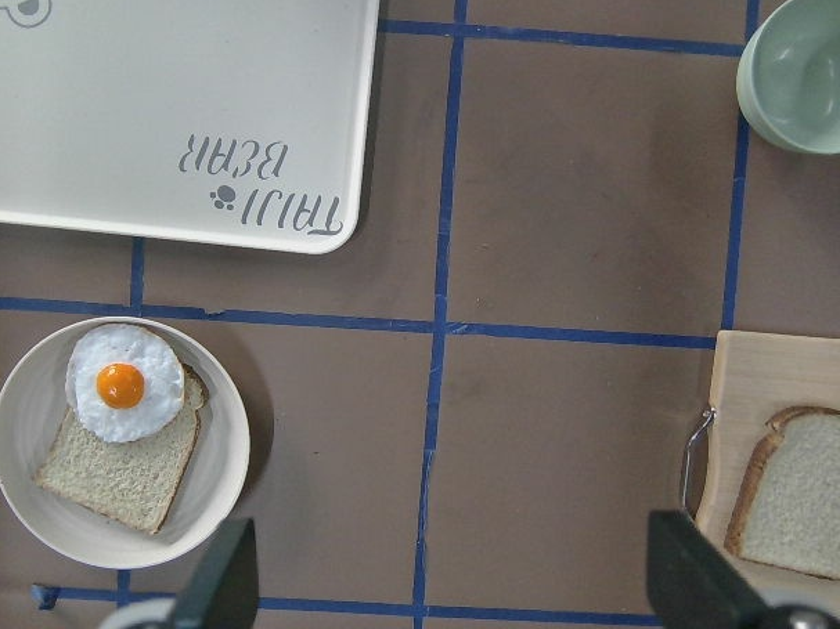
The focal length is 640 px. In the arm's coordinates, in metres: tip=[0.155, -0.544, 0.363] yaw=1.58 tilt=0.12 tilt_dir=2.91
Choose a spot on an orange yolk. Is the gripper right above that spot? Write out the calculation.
Orange yolk: at (118, 380)
Where the gripper would land: (404, 371)
Error right in the picture ≈ -0.215 m
Error up in the picture ≈ 0.002 m
Picture right, in the arm's axes = (cos(yaw), sin(yaw)) = (cos(1.58), sin(1.58)) = (-0.009, 1.000)
Picture up, in the arm's axes = (-sin(yaw), cos(yaw)) = (-1.000, -0.009)
Move = error right * picture right + error up * picture up = -0.215 * (-0.009, 1.000) + 0.002 * (-1.000, -0.009) = (0.000, -0.215) m
New position = tip + move = (0.155, -0.544) + (0.000, -0.215) = (0.155, -0.759) m
Distance to move = sqrt(0.000^2 + (-0.215)^2) = 0.215 m
Lined up (within 0.02 m)? 0.215 >= 0.02, so no
